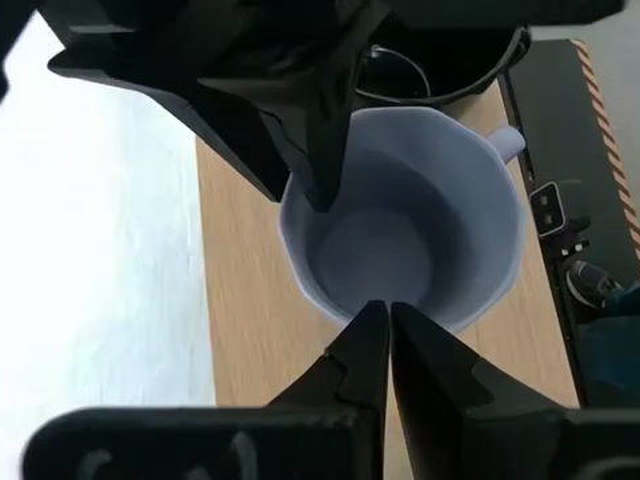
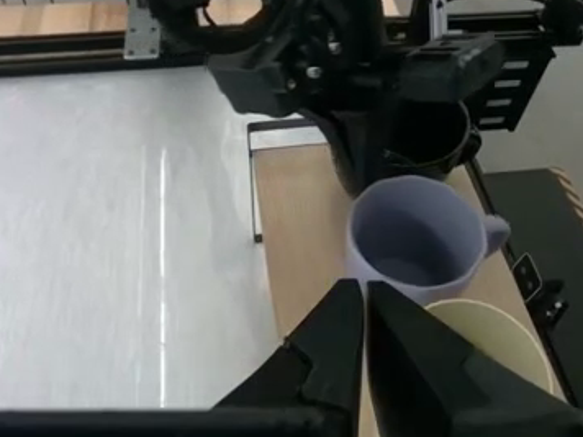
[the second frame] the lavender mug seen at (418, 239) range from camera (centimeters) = 37.3
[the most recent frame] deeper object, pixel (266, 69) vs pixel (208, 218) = pixel (208, 218)
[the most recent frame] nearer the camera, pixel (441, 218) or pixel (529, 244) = pixel (441, 218)
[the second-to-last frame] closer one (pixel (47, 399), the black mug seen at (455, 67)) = black mug seen at (455, 67)
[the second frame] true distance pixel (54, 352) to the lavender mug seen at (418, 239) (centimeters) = 38.3
